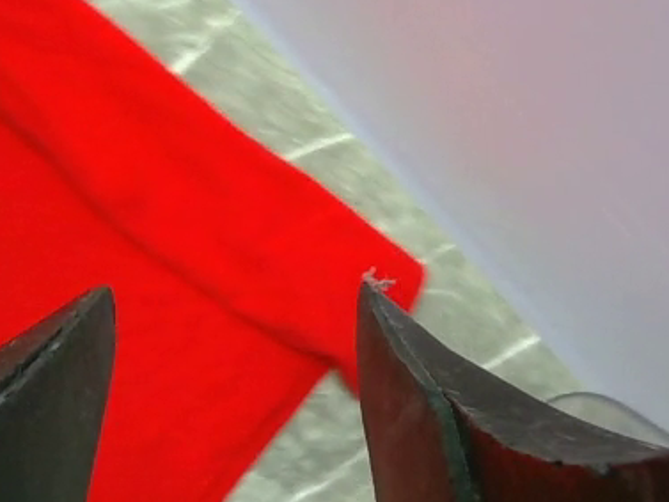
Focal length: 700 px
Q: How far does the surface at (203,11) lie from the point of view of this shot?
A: 36.6 cm.
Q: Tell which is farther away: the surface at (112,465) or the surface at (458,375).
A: The surface at (112,465).
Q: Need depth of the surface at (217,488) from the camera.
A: 31.2 cm.
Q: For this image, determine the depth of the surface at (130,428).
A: 30.0 cm.
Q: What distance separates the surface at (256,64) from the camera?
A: 37.0 cm.
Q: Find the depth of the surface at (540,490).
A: 5.4 cm.
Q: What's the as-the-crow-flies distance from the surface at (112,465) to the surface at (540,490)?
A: 27.5 cm.
